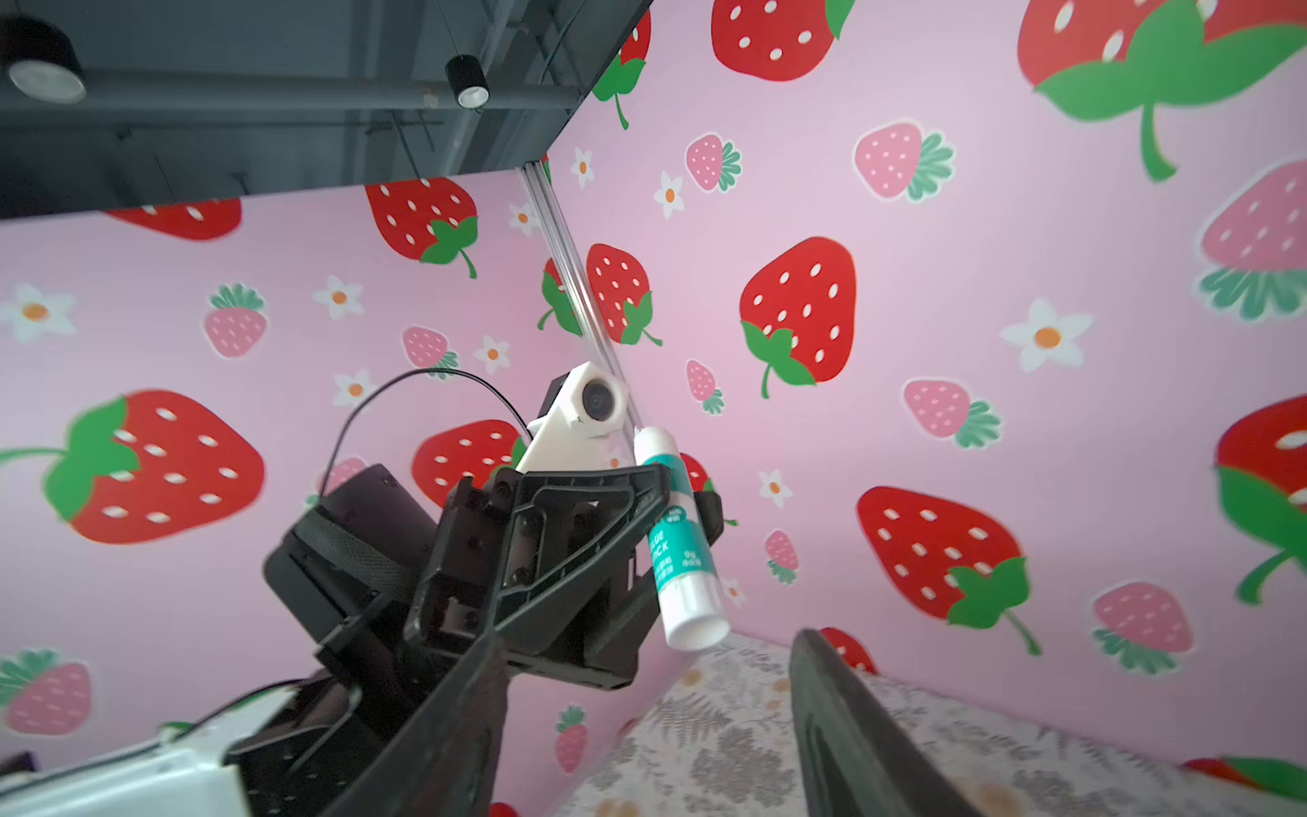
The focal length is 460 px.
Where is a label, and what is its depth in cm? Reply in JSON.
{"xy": [678, 542], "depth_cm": 14.7}
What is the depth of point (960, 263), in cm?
45.3
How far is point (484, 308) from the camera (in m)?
0.822
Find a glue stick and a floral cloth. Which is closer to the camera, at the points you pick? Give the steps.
Glue stick: at (696, 625), depth ~ 12.8 cm
Floral cloth: at (705, 758), depth ~ 66.9 cm
Compare the depths: 12.8 < 66.9
Answer: glue stick
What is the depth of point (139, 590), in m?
0.533
